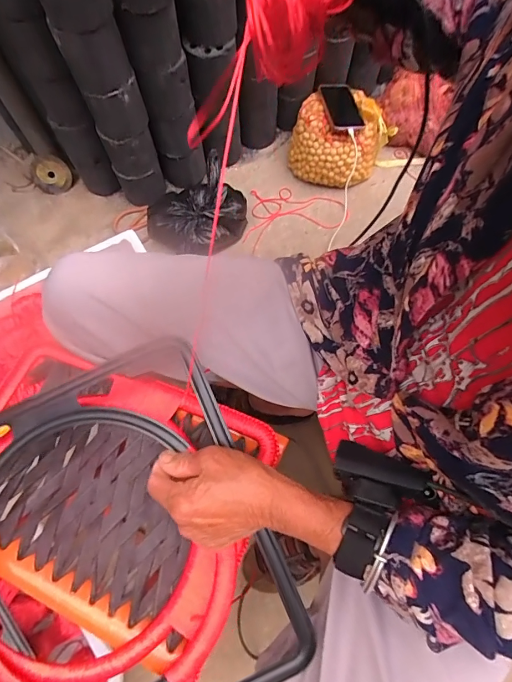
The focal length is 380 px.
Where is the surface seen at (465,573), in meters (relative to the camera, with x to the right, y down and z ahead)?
(0.136, 0.151, 0.250)

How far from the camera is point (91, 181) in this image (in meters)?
0.95

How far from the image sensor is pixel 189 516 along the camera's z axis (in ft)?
0.97

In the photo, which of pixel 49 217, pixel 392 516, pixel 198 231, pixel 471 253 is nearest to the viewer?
pixel 471 253

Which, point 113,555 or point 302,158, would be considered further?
point 302,158

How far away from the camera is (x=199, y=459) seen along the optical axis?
0.32m

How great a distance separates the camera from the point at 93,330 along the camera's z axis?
39.6cm

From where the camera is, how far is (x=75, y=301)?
391 millimetres

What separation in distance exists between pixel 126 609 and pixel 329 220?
0.84m

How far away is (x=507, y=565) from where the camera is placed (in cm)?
24.9

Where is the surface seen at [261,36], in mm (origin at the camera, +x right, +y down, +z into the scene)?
(5, -255, 322)

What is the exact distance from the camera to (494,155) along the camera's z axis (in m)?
0.19

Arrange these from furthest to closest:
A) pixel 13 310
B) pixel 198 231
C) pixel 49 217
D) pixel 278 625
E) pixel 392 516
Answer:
pixel 49 217
pixel 198 231
pixel 13 310
pixel 278 625
pixel 392 516

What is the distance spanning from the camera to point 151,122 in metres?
0.80

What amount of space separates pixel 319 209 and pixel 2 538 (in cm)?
87.1

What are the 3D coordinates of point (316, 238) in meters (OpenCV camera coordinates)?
(0.145, -0.245, 0.919)

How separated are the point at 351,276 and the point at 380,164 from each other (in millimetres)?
753

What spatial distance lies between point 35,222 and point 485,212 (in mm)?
1032

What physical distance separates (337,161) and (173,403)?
72.0cm

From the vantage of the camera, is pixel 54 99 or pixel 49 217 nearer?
pixel 54 99

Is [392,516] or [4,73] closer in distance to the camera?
[392,516]

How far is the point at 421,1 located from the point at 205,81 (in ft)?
1.75

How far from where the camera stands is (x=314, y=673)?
32.8cm
